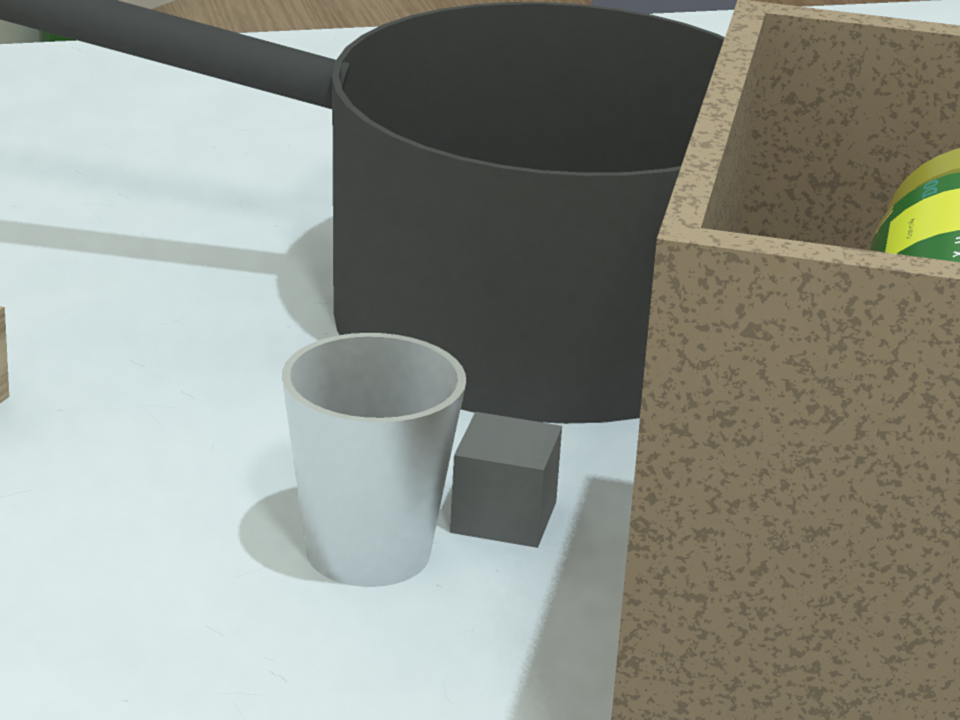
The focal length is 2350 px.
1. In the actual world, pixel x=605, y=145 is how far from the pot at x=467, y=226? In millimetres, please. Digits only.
198
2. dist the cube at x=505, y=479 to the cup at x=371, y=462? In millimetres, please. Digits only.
72
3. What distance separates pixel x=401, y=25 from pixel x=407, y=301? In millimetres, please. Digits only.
156
